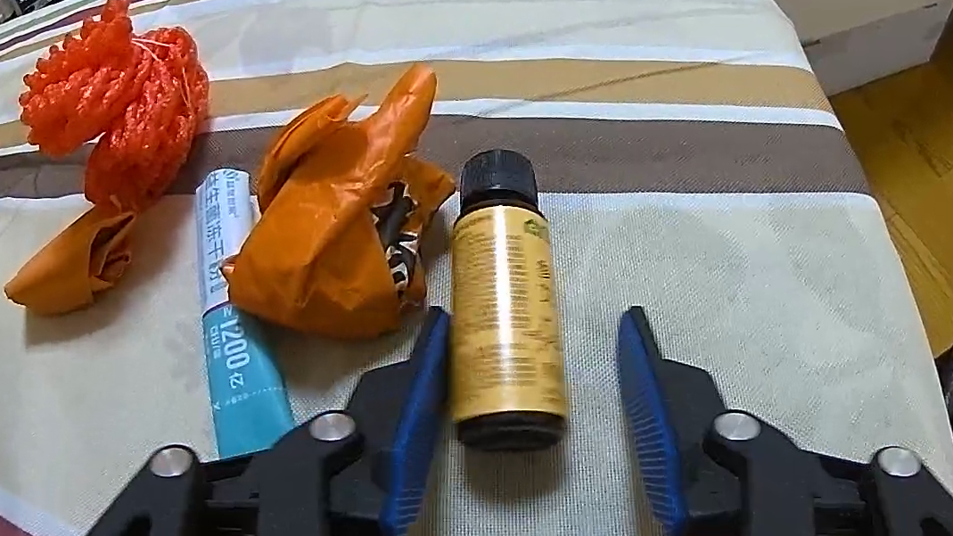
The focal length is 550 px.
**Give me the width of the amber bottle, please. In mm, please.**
22 mm.

